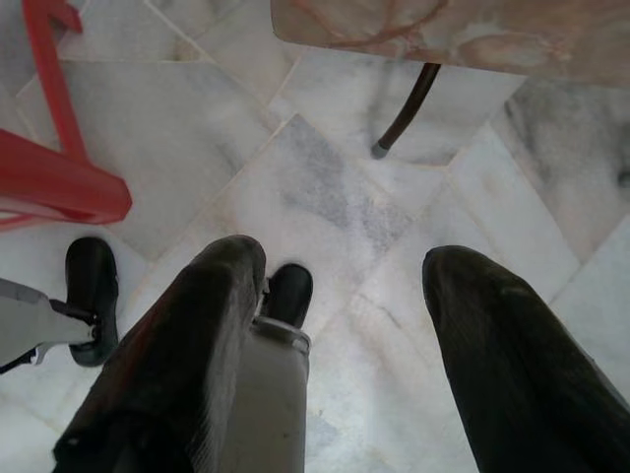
The segment joining the surface at (60,311) and the surface at (203,29) has a length of 460mm.
As the crow flies, the surface at (20,396) to the surface at (263,182) is 499mm.
Looking at the surface at (41,297) and the surface at (20,396), the one further back is the surface at (20,396).
The photo places the surface at (203,29) at a depth of 622mm.
Measured from the camera, the surface at (60,311) is 449mm away.
In camera coordinates, the surface at (181,211) has a depth of 628mm.
The camera depth at the surface at (84,108) is 612mm.
